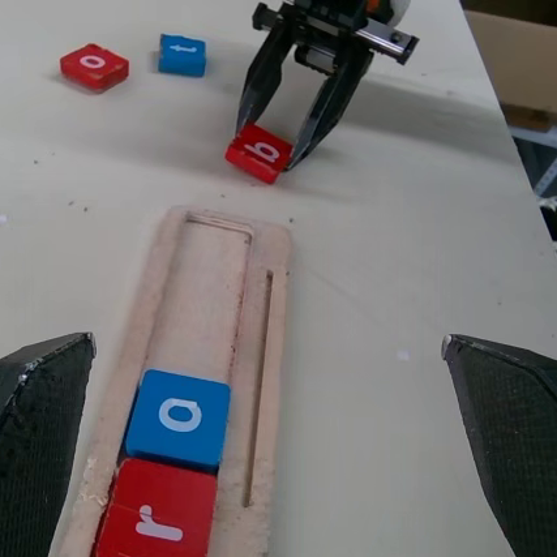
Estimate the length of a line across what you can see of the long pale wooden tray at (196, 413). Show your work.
True size ~ 5.9 cm
Endpoints: (106, 399), (276, 426)
Apparent size = sqrt((276 - 106)**2 + (426 - 399)**2) = 172 px
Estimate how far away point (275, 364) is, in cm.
19.6
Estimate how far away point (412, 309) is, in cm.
23.2
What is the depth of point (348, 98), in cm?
27.7
